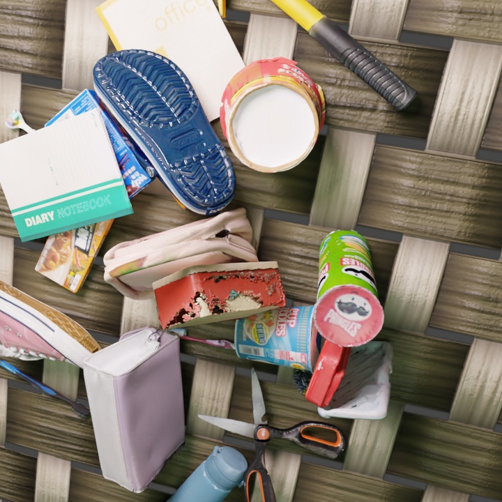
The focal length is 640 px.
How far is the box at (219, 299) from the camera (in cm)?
81.3
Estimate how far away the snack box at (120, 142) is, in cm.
89.7
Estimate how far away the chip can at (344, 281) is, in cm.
77.7
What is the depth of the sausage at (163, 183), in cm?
89.8
